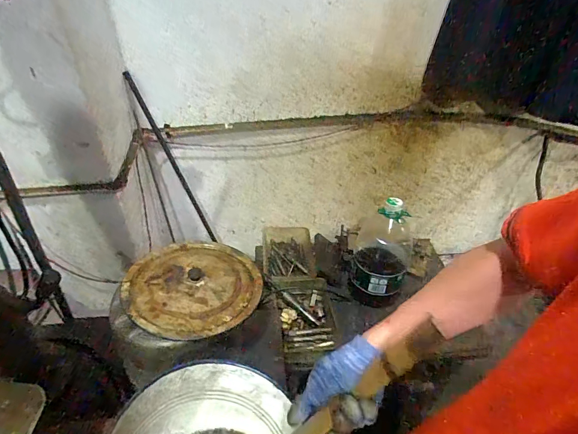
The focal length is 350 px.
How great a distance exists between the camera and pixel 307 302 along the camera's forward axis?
43.38 inches

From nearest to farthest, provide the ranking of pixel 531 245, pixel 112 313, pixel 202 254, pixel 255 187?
pixel 531 245
pixel 112 313
pixel 202 254
pixel 255 187

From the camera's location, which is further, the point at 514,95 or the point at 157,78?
the point at 514,95

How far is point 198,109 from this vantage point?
1088 millimetres

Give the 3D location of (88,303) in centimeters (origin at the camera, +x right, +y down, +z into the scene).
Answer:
(-70.8, 30.6, 122.6)

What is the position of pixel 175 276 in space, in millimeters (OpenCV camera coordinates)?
(-217, 114, 663)

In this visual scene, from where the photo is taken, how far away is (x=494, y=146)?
131.9cm

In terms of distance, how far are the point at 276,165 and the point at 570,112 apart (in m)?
1.032

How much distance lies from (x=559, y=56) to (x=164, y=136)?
122.4cm

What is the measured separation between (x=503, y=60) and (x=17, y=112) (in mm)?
1280

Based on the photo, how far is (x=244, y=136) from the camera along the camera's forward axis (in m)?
1.143

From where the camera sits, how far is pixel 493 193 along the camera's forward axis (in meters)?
1.456

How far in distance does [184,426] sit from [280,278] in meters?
0.611

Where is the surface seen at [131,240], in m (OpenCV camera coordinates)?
(-0.487, 0.074, 1.079)

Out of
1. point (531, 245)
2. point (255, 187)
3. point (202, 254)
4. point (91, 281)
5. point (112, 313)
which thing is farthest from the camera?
point (255, 187)

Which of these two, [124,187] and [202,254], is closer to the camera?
[202,254]

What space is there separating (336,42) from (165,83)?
1.667 feet

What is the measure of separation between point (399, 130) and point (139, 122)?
0.869 meters

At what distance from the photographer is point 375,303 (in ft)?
3.726

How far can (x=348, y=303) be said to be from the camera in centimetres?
111.9

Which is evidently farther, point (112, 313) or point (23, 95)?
point (23, 95)

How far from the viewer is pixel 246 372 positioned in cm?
49.4

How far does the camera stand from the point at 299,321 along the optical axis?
3.347ft
